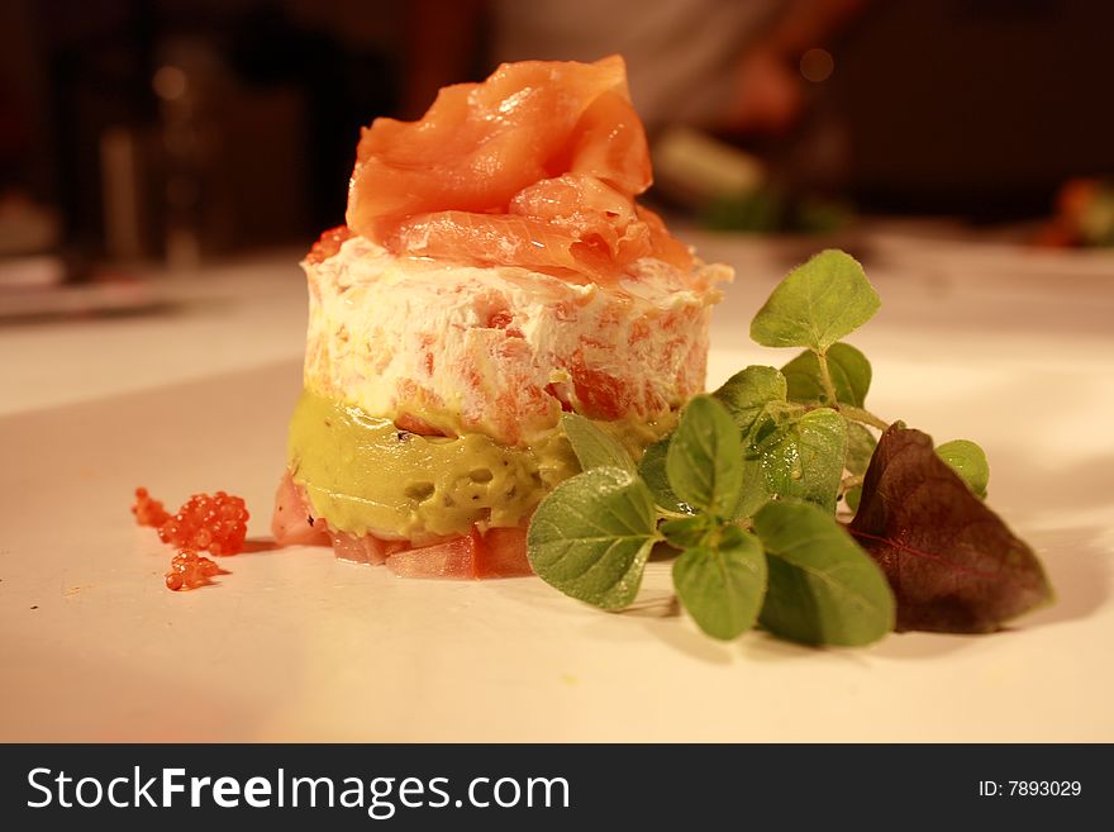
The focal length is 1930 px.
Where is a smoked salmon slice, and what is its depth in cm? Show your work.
Pixel: (517, 175)
Edge pixels: (352, 177), (648, 172)
Size in the image = √((648 − 352)² + (177 − 172)²) = 296 px
Actual size ≈ 4.9 cm
Distance = focal length × actual size / size in the image = 1930 × 4.9 / 296 = 31.9 cm
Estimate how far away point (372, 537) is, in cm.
31.9
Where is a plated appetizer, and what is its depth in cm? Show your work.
Pixel: (601, 393)
Edge pixels: (323, 234), (1019, 614)
Size in the image = √((1019 − 323)² + (614 − 234)²) = 793 px
Actual size ≈ 12.8 cm
Distance = focal length × actual size / size in the image = 1930 × 12.8 / 793 = 31.2 cm
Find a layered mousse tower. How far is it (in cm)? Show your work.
Pixel: (486, 319)
Edge pixels: (369, 559), (615, 57)
Size in the image = √((615 − 369)² + (559 − 57)²) = 559 px
Actual size ≈ 9.1 cm
Distance = focal length × actual size / size in the image = 1930 × 9.1 / 559 = 31.4 cm
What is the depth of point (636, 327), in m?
0.317
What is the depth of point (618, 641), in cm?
28.3
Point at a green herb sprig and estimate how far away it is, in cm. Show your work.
Pixel: (793, 498)
Edge pixels: (557, 486), (1032, 551)
Size in the image = √((1032 − 557)² + (551 − 486)²) = 479 px
Actual size ≈ 7.1 cm
Distance = focal length × actual size / size in the image = 1930 × 7.1 / 479 = 28.6 cm
